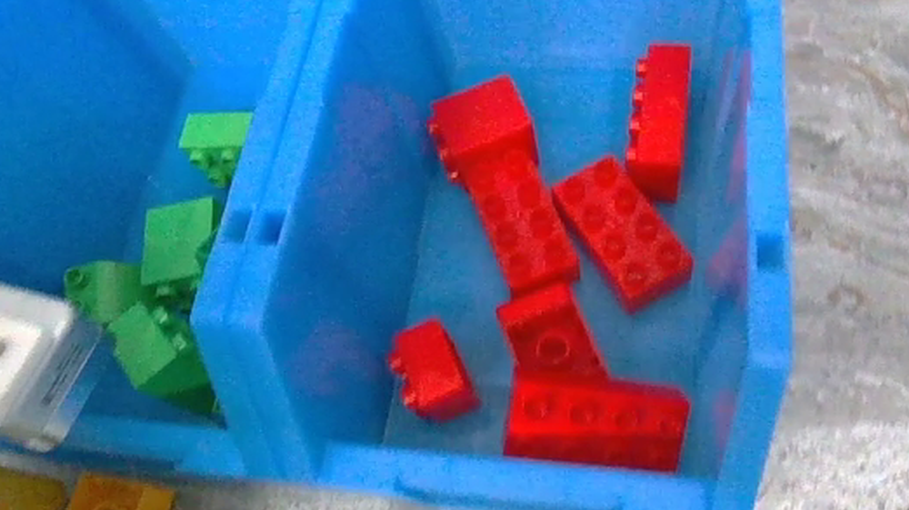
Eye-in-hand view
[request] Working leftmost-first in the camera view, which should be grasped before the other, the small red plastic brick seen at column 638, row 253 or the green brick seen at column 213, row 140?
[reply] the green brick
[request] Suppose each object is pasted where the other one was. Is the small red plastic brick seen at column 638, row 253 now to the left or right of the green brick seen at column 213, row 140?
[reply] left
